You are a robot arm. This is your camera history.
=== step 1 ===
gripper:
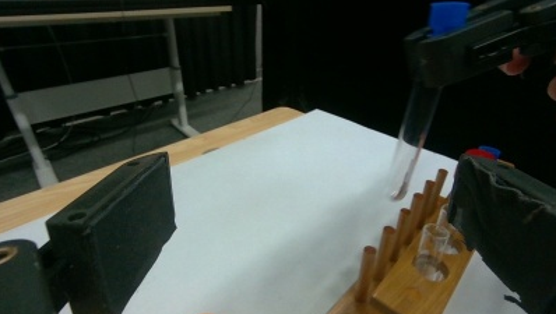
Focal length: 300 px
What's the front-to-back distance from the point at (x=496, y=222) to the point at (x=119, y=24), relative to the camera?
1649 millimetres
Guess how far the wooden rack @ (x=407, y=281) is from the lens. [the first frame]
187 millimetres
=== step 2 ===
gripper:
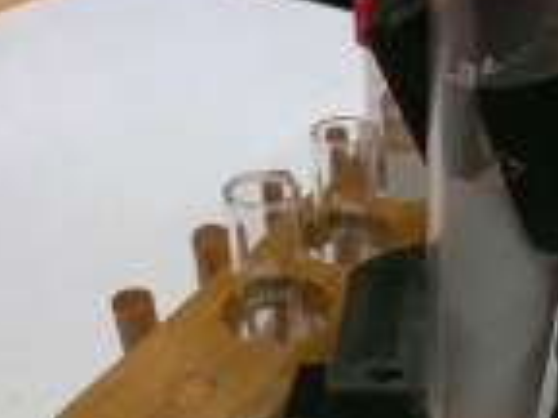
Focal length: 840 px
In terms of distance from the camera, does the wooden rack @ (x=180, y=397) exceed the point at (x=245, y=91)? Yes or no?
no
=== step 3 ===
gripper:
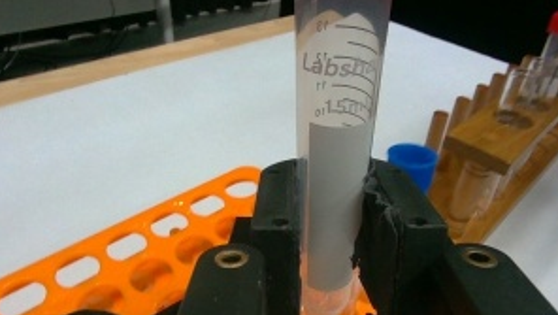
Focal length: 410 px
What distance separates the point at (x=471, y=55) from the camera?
551 millimetres
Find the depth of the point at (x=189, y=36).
2187 millimetres
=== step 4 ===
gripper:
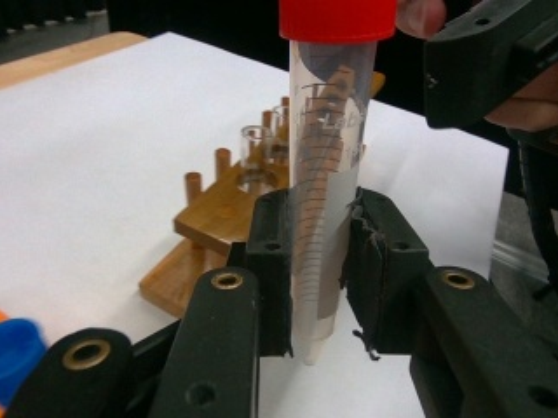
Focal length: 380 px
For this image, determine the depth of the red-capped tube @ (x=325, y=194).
78 millimetres
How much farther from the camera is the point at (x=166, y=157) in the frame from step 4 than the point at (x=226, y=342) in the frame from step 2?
175 millimetres
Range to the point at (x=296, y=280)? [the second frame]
184 millimetres
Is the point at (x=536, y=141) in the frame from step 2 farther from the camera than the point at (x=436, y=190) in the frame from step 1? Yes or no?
no
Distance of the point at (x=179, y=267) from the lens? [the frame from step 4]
241 millimetres
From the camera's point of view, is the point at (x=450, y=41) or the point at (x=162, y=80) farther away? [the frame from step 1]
the point at (x=162, y=80)
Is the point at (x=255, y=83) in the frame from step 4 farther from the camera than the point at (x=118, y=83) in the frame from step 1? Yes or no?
no
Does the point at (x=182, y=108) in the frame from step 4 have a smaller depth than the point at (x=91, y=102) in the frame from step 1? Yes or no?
yes
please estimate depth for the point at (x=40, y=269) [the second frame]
332 millimetres
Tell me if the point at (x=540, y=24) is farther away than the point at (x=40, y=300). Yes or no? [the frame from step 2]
no
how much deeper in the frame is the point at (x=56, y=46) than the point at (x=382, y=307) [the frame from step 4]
1859 millimetres
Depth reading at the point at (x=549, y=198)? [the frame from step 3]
308 millimetres
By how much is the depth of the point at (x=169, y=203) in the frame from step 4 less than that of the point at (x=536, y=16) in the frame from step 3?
613 millimetres
